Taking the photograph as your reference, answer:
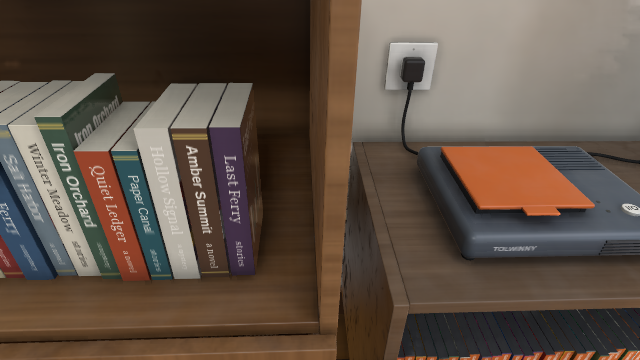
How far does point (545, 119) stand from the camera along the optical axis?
0.749m

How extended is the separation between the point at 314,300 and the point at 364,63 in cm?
44.0

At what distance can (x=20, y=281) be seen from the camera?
0.406 m

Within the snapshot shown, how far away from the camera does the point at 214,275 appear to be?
41.4 centimetres

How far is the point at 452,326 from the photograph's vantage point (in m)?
0.602

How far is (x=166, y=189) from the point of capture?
0.348 meters

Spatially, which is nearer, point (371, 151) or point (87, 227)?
point (87, 227)

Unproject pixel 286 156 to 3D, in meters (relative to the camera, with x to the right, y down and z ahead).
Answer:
(-0.056, -0.040, 0.640)

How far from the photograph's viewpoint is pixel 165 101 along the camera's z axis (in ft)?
1.193

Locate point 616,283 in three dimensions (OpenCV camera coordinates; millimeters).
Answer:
(349, 122, 448)

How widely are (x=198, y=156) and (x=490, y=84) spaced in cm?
58.3

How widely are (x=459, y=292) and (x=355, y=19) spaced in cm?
33.6

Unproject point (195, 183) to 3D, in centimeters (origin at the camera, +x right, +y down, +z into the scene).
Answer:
(-11.4, 0.3, 34.8)

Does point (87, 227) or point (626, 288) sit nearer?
point (87, 227)

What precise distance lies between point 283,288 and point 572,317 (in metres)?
0.512

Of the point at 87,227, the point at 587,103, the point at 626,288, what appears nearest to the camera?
the point at 87,227

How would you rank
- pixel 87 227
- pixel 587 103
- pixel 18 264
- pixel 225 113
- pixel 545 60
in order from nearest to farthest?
pixel 225 113 → pixel 87 227 → pixel 18 264 → pixel 545 60 → pixel 587 103

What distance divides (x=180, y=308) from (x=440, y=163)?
1.350 feet

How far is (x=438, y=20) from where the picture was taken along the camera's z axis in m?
0.637

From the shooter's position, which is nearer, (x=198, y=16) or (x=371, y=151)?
(x=198, y=16)

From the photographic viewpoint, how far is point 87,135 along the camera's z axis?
0.346m

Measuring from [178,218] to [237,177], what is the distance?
7.5cm

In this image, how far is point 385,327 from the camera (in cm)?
45.7
